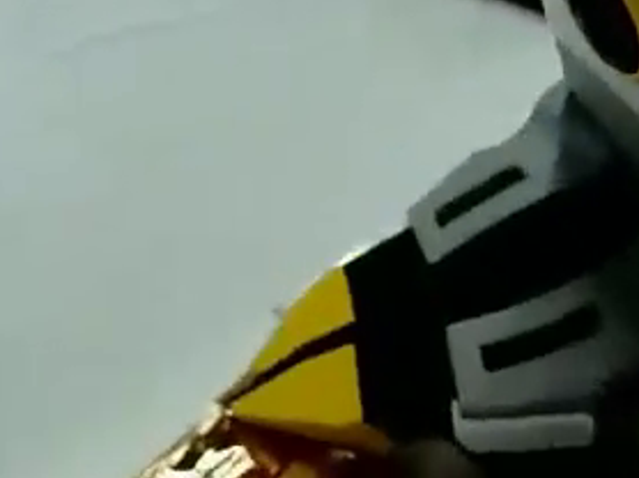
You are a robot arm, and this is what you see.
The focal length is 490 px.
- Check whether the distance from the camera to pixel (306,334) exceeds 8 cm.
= yes
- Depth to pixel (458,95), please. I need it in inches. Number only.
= 14.9
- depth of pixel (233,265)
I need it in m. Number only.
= 0.190
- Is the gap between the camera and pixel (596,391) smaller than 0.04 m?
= no
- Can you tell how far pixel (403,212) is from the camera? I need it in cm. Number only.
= 23.6
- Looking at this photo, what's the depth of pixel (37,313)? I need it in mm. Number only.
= 153
